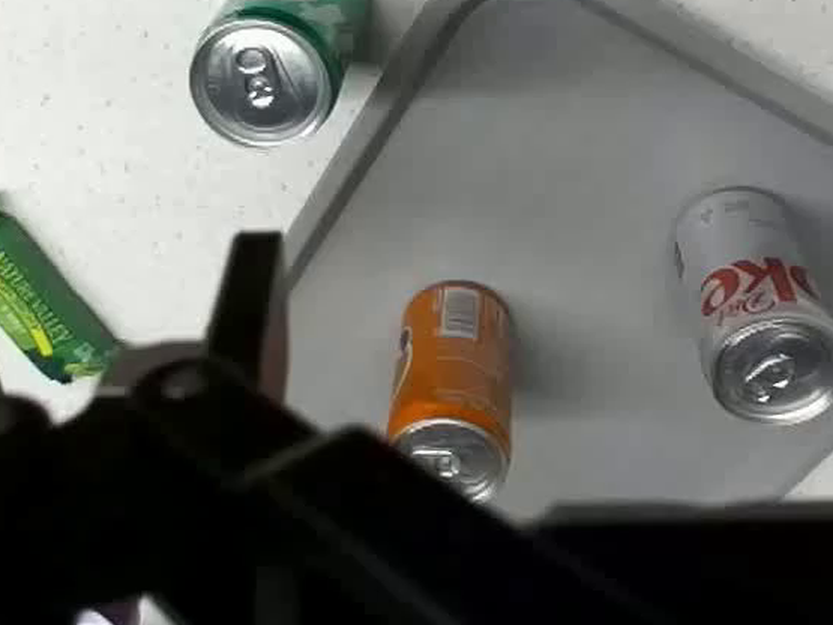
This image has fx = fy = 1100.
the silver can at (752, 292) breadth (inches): 2.0
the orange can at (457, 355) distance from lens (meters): 0.527
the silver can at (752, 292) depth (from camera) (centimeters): 46.3
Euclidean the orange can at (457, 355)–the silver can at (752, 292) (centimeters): 14.1
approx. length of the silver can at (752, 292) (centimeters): 11.3
